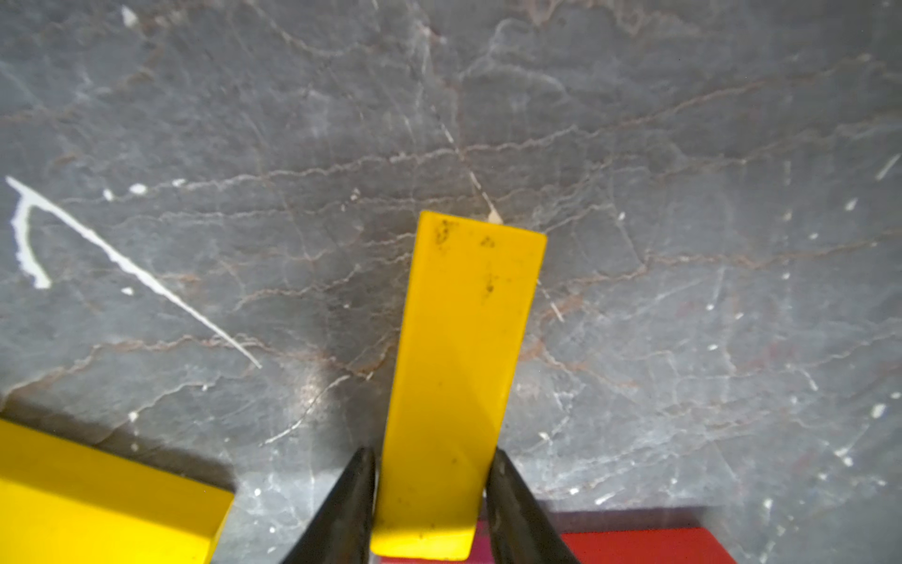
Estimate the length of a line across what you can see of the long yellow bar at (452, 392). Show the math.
Physical size: about 2.8 cm
Edge pixels: (394, 381), (506, 402)
Size in the image = sqrt((506 - 394)^2 + (402 - 381)^2) = 114 px
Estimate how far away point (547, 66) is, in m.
0.077
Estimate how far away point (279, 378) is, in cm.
9.0
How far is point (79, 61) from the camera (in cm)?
6.9
